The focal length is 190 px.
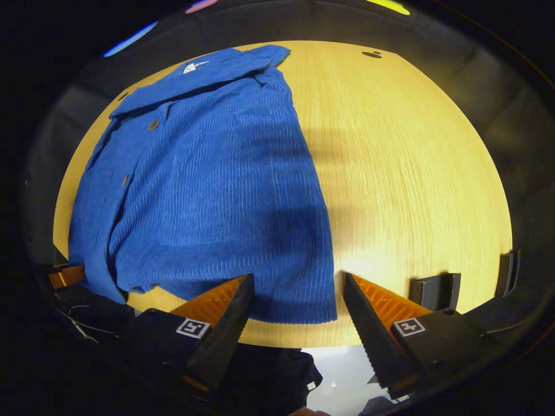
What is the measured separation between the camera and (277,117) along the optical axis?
0.174m

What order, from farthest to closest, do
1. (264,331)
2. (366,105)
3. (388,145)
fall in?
1. (366,105)
2. (388,145)
3. (264,331)

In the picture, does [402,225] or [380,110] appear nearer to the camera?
[402,225]

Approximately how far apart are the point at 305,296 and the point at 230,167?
137 millimetres

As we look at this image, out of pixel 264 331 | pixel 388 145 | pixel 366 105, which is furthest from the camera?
pixel 366 105

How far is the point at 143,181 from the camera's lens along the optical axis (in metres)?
0.162

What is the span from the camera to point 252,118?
17.6 centimetres

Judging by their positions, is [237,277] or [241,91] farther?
[241,91]

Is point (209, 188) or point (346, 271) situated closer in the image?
point (346, 271)

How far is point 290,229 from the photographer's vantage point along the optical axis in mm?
141

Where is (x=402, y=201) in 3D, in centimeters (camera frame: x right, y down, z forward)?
(10.9, -0.8, 13.7)

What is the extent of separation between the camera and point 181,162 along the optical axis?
0.169 m

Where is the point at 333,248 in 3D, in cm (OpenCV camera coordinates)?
(4.2, 3.5, 13.4)

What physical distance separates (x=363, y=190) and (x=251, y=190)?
95 millimetres

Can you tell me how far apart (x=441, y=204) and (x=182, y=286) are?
0.259 metres

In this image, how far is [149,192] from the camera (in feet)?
0.518

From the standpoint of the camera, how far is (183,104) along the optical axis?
0.212 meters

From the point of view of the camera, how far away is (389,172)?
0.483 ft

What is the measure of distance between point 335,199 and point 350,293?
85 millimetres

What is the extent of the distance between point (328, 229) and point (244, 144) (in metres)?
0.117

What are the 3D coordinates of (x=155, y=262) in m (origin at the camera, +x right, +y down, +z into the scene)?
(-0.112, 0.053, 0.135)

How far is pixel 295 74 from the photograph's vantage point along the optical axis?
22.3 cm

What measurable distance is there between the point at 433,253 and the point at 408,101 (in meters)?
0.245
